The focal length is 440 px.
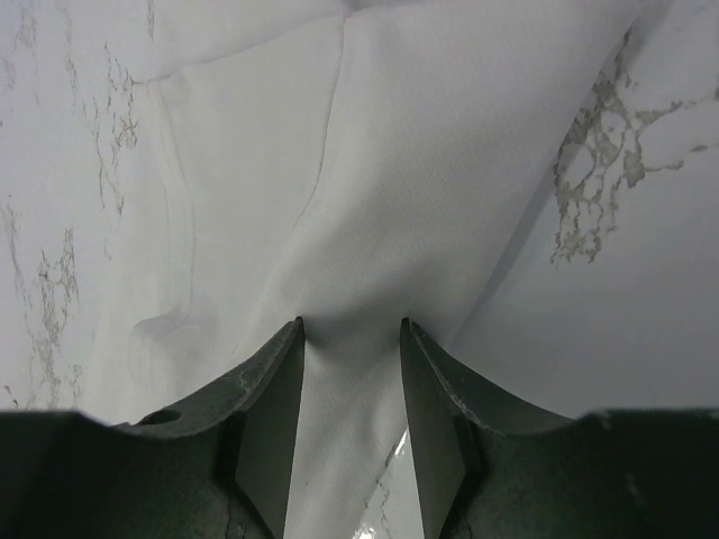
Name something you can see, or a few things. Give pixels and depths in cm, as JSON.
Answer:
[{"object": "white shirt", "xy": [371, 168], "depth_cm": 14.4}]

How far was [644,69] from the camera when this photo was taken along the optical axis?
112mm

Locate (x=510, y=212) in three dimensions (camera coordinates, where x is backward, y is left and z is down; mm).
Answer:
(-131, -46, -17)

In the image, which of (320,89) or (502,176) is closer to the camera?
(502,176)

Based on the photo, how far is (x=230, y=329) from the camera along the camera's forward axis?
0.21 m

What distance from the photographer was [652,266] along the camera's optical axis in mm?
113

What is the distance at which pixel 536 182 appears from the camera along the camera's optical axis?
0.13 meters

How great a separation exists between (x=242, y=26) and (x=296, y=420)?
16.9cm

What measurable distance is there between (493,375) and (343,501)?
8.4 centimetres

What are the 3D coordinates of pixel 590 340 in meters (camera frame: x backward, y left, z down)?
(-0.122, -0.065, 0.020)

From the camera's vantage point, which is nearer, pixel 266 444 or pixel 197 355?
pixel 266 444

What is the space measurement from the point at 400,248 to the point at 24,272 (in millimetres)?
349

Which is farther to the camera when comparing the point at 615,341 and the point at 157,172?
the point at 157,172

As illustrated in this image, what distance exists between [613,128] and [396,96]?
6.4 cm

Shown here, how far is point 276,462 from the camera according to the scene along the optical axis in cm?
9.6

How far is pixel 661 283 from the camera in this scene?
0.11 meters

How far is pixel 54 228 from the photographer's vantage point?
313mm

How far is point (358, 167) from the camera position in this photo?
0.15 meters
